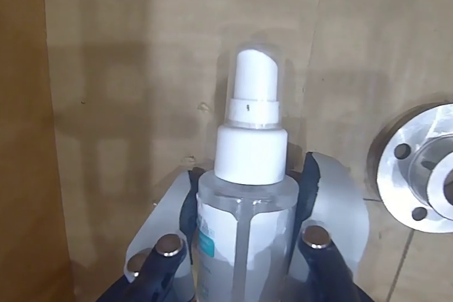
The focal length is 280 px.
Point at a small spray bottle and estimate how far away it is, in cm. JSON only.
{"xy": [247, 197], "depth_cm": 9.4}
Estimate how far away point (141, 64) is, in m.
0.117
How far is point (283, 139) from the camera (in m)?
0.100
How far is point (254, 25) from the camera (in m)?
0.108
